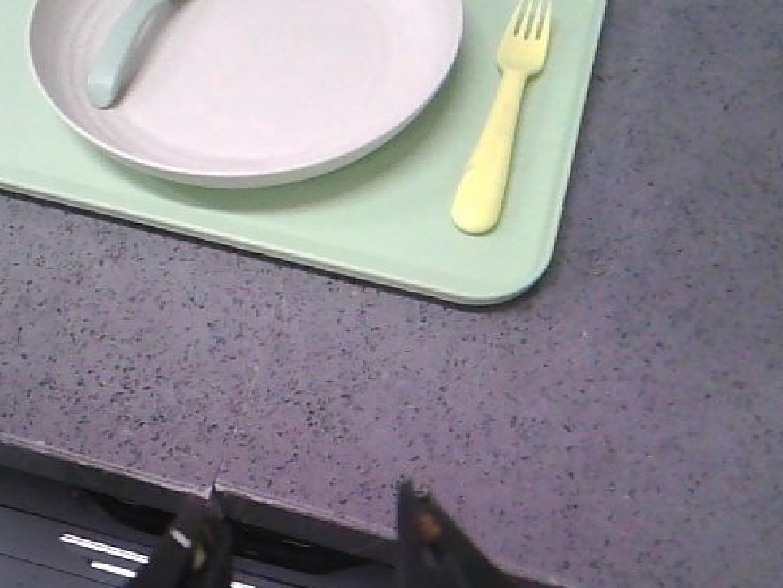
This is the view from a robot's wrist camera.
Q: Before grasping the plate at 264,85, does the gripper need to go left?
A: yep
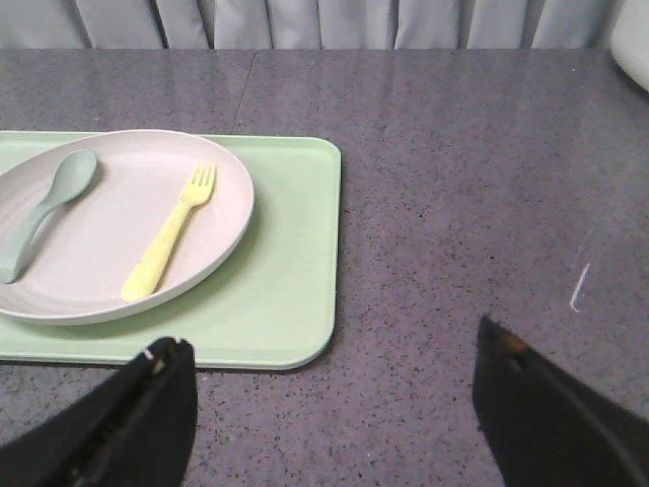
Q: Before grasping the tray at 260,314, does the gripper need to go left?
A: yep
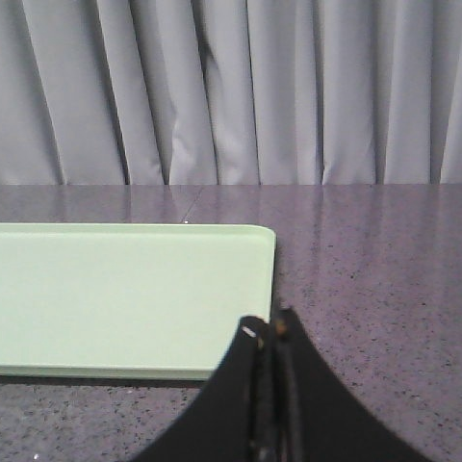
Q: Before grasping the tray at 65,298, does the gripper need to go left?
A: yep
